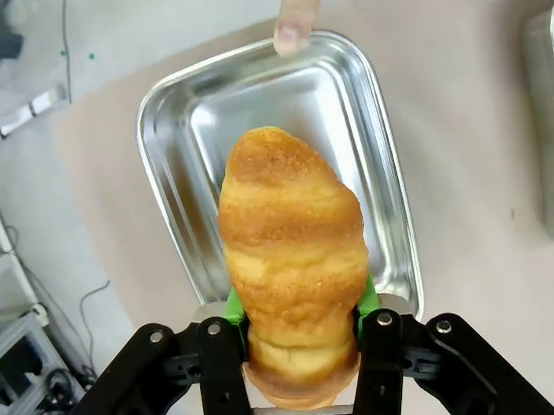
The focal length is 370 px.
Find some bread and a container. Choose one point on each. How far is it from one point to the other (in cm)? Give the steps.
Bread: pixel (293, 235), depth ≈ 10.6 cm
Container: pixel (343, 122), depth ≈ 21.7 cm
Offset in the image plane ≈ 6.3 cm
Depth offset = 21.7 - 10.6 = 11.1 cm
Total distance = √(offset in the image plane² + depth offset²) = √(6.3² + 11.1²) = 12.8 cm
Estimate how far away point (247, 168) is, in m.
0.109
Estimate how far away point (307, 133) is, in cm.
22.2
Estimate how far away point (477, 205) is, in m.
0.230
